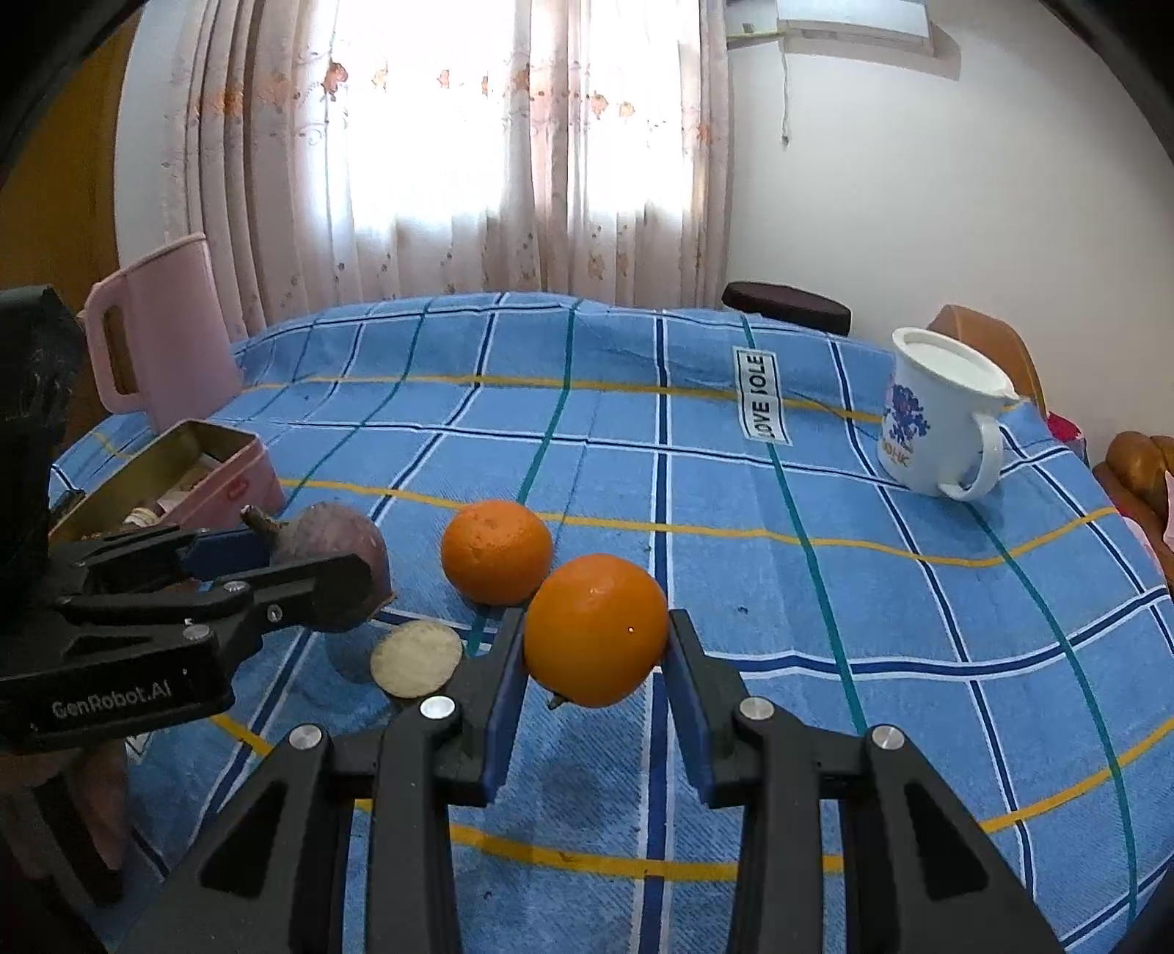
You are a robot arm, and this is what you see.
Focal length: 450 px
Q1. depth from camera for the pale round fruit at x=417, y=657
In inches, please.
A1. 5.3 inches

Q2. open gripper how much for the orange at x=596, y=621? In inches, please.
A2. 1.3 inches

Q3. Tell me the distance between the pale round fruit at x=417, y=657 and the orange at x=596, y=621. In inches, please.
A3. 2.8 inches

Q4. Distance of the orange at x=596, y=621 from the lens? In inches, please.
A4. 3.9 inches

